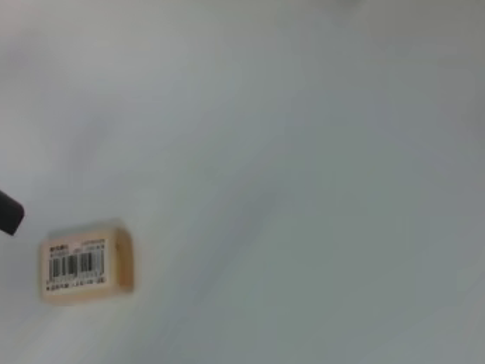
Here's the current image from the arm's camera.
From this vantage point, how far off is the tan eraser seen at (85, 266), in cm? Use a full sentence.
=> The camera is separated from the tan eraser seen at (85, 266) by 31.0 cm.
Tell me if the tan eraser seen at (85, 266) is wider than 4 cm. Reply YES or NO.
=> NO
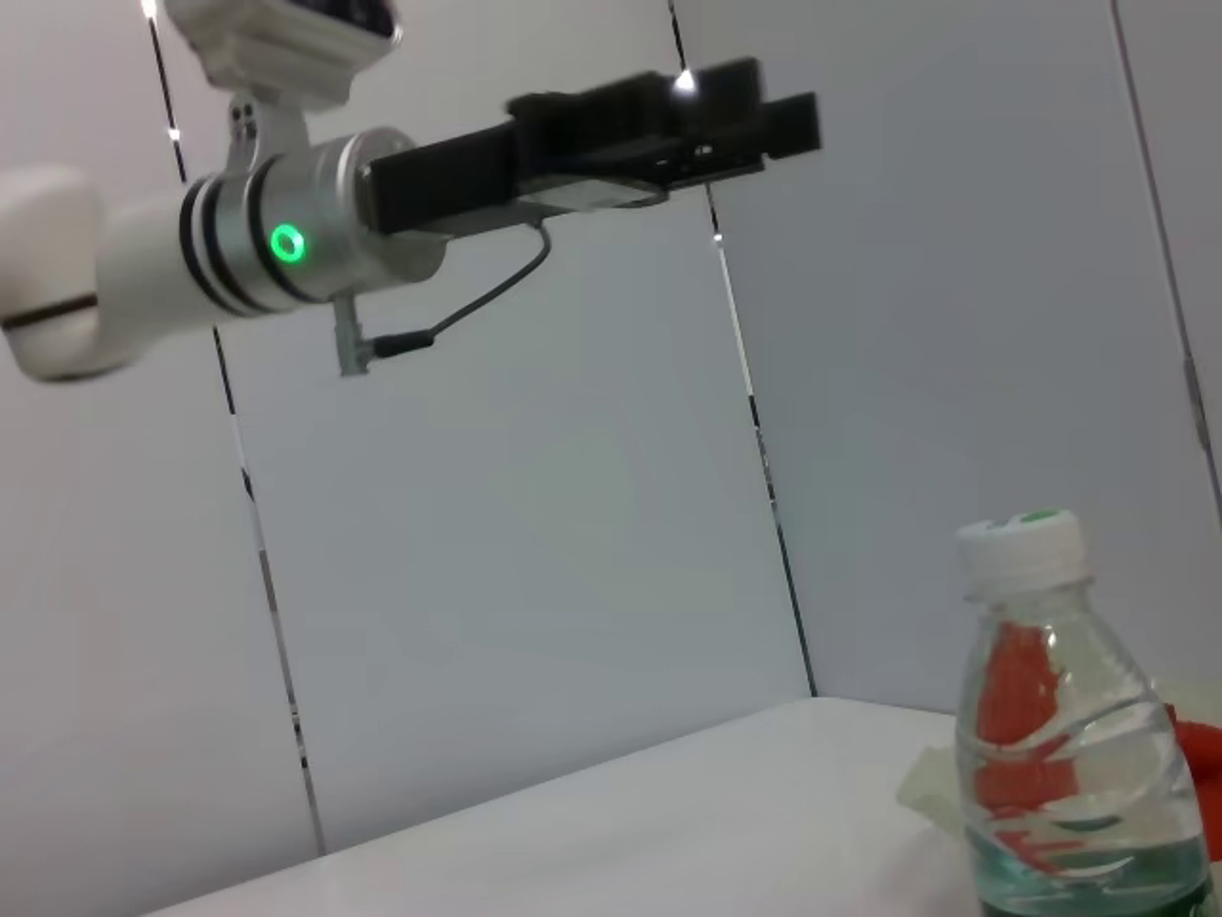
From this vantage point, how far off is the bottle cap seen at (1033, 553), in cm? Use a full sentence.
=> The camera is separated from the bottle cap seen at (1033, 553) by 29.4 cm.
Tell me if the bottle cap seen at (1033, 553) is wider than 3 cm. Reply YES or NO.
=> NO
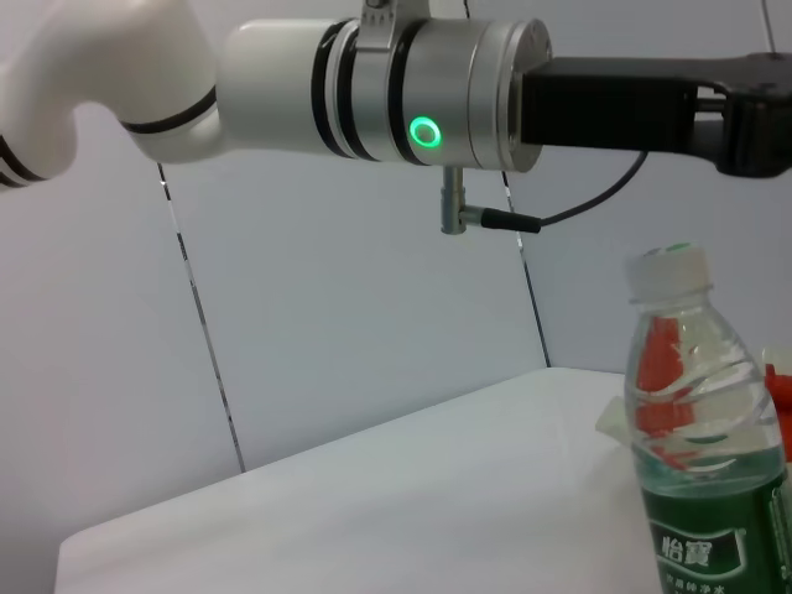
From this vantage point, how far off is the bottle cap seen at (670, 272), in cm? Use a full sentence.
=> The camera is separated from the bottle cap seen at (670, 272) by 29.6 cm.
